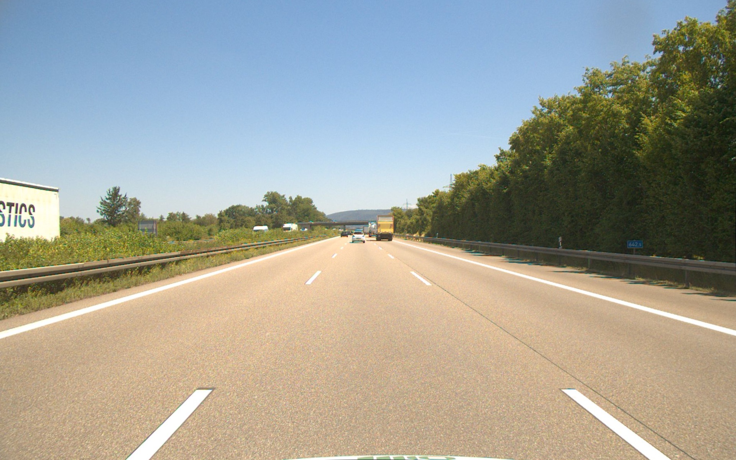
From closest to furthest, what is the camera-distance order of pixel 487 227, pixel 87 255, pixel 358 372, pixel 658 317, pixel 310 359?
pixel 358 372
pixel 310 359
pixel 658 317
pixel 87 255
pixel 487 227

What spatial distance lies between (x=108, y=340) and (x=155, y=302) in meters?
4.73

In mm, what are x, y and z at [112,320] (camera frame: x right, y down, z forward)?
(-4443, 1518, 10499)

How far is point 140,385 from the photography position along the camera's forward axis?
241 inches

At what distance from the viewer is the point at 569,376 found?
21.5 feet

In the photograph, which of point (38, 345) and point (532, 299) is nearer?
point (38, 345)

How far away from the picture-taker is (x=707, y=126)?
21482mm

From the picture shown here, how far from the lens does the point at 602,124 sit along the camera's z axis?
32.3 meters

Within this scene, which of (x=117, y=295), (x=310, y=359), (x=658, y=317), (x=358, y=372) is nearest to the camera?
(x=358, y=372)

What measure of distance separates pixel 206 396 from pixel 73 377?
1.64 m

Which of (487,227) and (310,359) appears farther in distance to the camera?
(487,227)

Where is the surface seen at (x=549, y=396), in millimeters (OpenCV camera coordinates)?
(1643, 1524, 5800)

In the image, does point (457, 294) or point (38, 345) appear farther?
point (457, 294)

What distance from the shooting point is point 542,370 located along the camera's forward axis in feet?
22.8

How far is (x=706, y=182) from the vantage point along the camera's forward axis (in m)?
22.4

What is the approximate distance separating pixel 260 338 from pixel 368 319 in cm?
251

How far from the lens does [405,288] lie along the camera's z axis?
1689 cm

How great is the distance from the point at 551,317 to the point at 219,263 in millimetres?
18131

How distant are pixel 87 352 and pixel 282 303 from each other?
5518 mm

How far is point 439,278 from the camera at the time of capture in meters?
20.2

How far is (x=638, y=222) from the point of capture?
28.0 metres

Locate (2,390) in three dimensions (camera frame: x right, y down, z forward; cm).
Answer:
(-356, 149, 592)

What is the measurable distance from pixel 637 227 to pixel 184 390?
86.0ft
